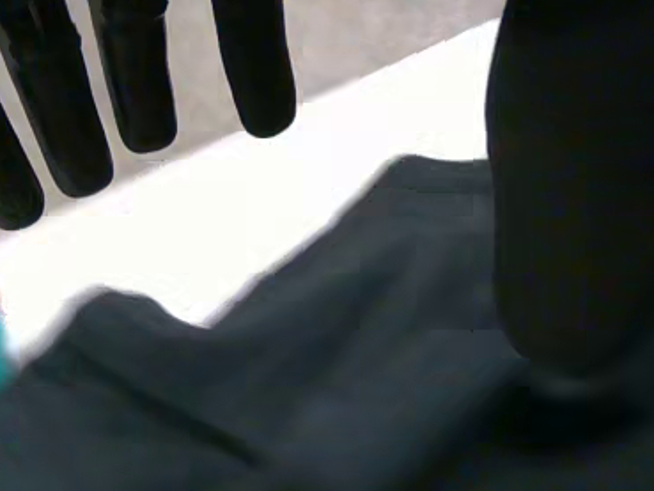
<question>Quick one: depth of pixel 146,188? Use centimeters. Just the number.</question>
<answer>75.7</answer>
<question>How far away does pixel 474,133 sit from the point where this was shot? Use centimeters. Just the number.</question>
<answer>63.3</answer>
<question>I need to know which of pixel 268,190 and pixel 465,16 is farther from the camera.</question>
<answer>pixel 465,16</answer>
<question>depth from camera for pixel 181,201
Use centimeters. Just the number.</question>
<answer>67.9</answer>
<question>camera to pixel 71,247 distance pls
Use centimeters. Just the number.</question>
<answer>64.5</answer>
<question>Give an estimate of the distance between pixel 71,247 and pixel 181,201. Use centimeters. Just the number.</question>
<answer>11.5</answer>
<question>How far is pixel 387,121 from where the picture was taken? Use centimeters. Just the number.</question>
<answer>73.4</answer>
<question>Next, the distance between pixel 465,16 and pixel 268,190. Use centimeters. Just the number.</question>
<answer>55.2</answer>
